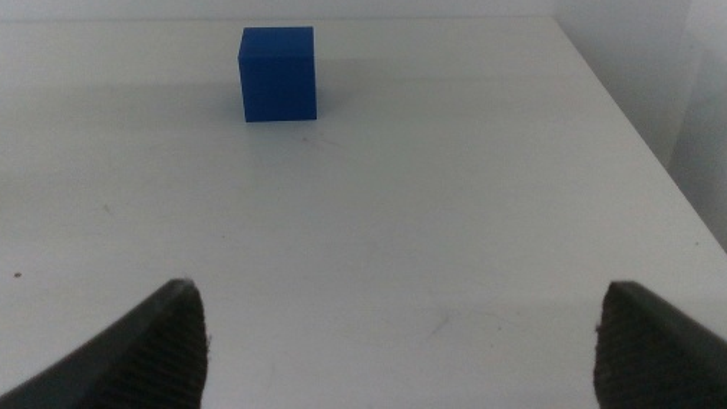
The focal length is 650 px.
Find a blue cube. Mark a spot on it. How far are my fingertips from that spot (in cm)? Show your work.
Where the fingertips would meet: at (400, 328), depth ≈ 11.9 cm
Blue cube: at (275, 74), depth ≈ 44.9 cm
Forward = object depth - fingertip depth = 44.9 - 11.9 = 33.0 cm
Right of the fingertips ≈ -6.6 cm
Down from the fingertips ≈ -8.7 cm
Total distance = √(forward² + right² + down²) = √(33.0² + (-6.6)² + (-8.7)²) = 34.8 cm
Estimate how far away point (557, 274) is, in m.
0.339
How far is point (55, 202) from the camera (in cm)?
39.0
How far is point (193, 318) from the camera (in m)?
0.109
